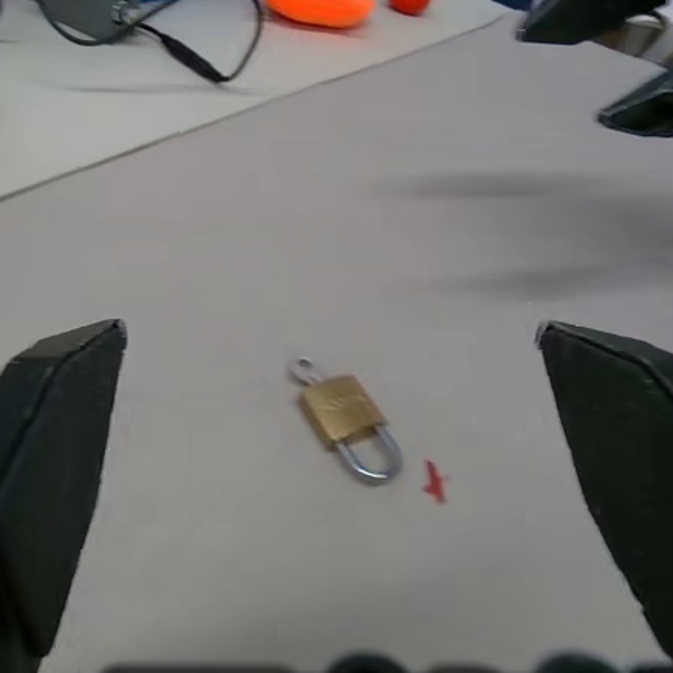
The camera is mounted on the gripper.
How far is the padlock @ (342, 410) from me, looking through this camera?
Roughly 0.215 metres.

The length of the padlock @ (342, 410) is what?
Around 0.056 metres long.

